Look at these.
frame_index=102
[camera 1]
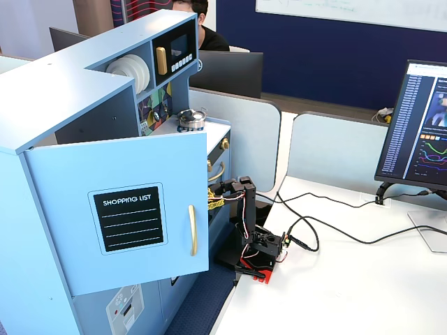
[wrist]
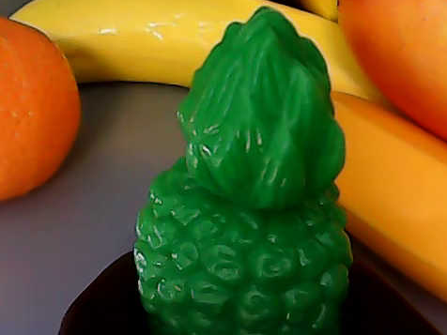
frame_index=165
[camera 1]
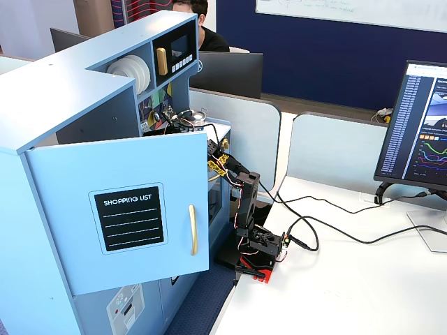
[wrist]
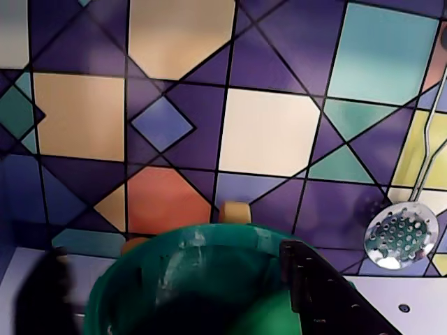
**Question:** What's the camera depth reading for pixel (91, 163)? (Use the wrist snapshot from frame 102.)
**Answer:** 7.6 inches

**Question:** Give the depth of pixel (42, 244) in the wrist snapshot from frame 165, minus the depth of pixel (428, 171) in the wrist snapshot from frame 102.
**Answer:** 15.2 inches

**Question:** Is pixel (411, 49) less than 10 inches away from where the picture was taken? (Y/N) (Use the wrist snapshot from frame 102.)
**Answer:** Y

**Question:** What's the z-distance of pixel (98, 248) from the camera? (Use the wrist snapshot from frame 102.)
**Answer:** 6.7 inches

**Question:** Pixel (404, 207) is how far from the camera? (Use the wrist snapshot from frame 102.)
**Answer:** 6.0 inches

